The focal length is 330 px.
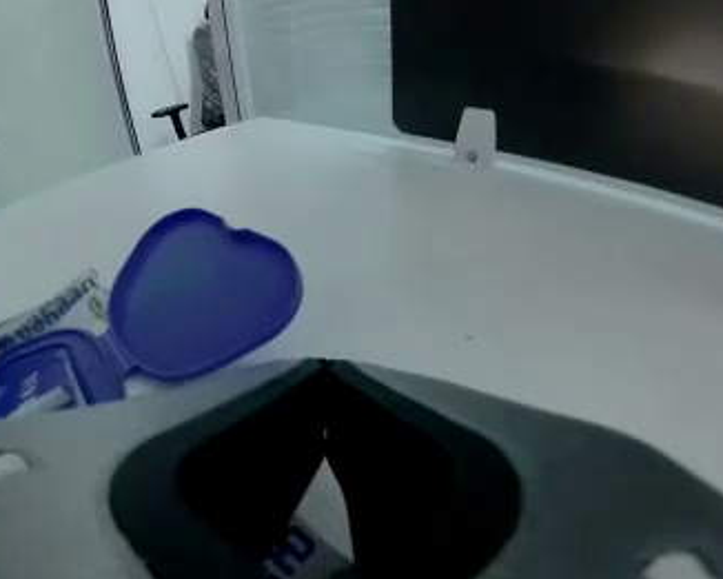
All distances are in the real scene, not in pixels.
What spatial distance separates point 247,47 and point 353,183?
40.6cm

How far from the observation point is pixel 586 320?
0.172 m

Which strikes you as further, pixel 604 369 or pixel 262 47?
pixel 262 47

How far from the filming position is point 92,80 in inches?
33.88

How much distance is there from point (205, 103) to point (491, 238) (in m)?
1.718

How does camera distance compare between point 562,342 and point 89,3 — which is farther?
point 89,3

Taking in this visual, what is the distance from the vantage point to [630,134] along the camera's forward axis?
21.5 cm

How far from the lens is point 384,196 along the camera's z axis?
0.275 metres

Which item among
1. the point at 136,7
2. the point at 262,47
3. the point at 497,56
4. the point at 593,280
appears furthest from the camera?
the point at 136,7

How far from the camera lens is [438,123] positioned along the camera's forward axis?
0.311 metres

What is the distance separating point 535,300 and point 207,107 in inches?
69.43

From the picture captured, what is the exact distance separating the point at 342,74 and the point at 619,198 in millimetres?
348

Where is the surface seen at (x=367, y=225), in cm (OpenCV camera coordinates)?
(0.4, -4.7, 24.5)

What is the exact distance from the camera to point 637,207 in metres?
0.244

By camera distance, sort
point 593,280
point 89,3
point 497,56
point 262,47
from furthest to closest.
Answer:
point 89,3 > point 262,47 > point 497,56 > point 593,280

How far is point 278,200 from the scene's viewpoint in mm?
276

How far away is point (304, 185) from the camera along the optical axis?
0.972 ft

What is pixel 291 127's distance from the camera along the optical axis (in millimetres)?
443

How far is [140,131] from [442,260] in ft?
5.510

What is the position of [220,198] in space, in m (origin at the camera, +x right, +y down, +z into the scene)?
(-0.129, -0.079, 0.281)

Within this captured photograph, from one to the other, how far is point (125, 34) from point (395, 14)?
1541 millimetres

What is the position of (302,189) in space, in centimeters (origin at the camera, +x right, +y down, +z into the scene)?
(-5.3, -8.9, 29.0)
